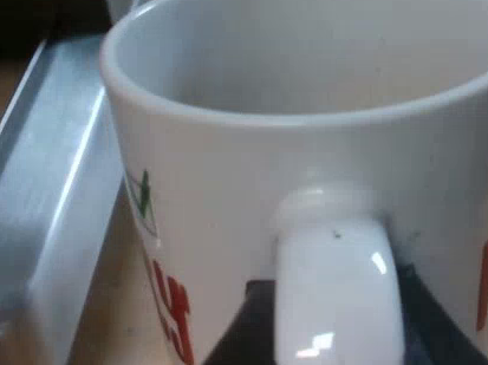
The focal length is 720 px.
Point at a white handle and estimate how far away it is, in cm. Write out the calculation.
Pixel: (336, 306)
Opposite edges: (274, 331), (403, 326)
Span in pixels = √((403 − 274)² + (331 − 326)²) = 129 px
Real span ≈ 1.6 cm
Depth = focal length × real span ÷ span in pixels = 720 × 1.6 ÷ 129 = 8.9 cm
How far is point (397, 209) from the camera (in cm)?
12.2
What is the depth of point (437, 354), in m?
0.084
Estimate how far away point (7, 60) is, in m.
0.243
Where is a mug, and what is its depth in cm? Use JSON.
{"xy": [318, 104], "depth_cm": 18.3}
